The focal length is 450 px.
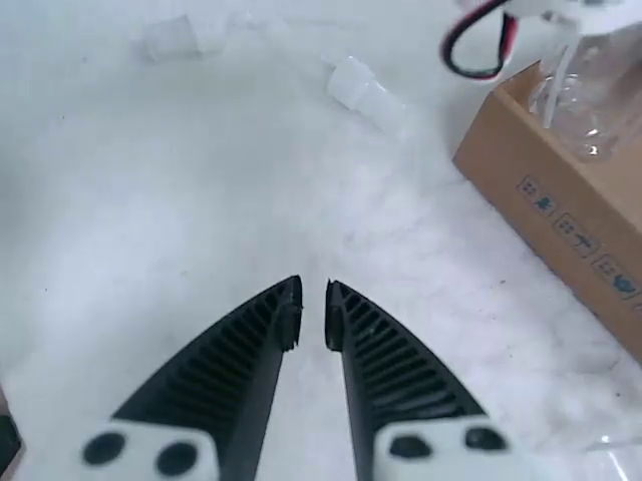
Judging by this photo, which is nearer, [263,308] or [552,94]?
[263,308]

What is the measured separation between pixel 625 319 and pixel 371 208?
0.12 metres

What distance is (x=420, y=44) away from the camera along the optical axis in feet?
0.96

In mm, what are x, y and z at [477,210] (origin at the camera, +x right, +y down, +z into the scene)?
(78, -16, 235)

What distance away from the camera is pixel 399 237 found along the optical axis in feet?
0.74

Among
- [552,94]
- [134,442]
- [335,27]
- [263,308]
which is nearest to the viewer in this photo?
[134,442]

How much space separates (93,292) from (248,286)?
0.07 meters

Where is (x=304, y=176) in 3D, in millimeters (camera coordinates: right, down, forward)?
(-12, -34, 237)

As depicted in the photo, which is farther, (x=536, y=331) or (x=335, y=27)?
(x=335, y=27)

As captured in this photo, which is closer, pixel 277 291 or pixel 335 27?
pixel 277 291

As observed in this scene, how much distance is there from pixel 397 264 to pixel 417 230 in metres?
0.02

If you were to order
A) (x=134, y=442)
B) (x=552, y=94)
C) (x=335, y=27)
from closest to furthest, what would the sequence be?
(x=134, y=442) → (x=552, y=94) → (x=335, y=27)

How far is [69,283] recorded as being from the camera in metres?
0.20

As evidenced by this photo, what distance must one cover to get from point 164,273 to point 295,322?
0.10m

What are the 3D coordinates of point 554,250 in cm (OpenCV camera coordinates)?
(10.5, 0.4, 21.1)

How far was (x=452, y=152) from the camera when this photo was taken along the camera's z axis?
0.828 ft

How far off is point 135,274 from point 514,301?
175 millimetres

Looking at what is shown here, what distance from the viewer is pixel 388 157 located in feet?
0.81

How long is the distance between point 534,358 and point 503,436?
13.8 cm

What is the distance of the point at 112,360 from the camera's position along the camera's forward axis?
186 millimetres

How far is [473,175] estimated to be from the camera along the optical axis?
23.5cm

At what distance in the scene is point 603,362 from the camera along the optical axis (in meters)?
0.20

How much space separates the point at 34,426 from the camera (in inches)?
6.79
